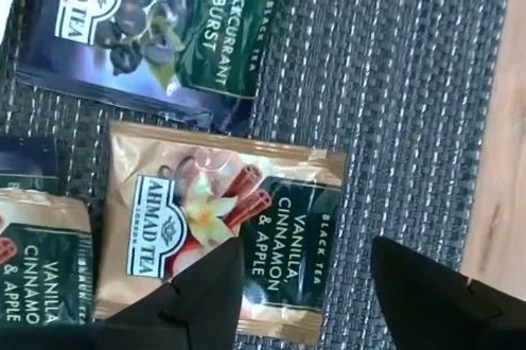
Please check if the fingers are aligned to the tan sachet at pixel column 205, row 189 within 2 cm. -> no
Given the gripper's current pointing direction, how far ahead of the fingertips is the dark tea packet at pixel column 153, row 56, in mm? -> Ignoring sideways offset, the dark tea packet at pixel column 153, row 56 is ahead of the fingertips along the tool axis by 28 mm.
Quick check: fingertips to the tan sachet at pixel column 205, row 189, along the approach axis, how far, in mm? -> Looking down the gripper's axis, the fingertips are behind the tan sachet at pixel column 205, row 189 by 12 mm.
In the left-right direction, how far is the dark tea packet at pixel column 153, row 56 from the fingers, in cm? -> In the left-right direction, the dark tea packet at pixel column 153, row 56 is displaced from the claw by 5.4 cm left.
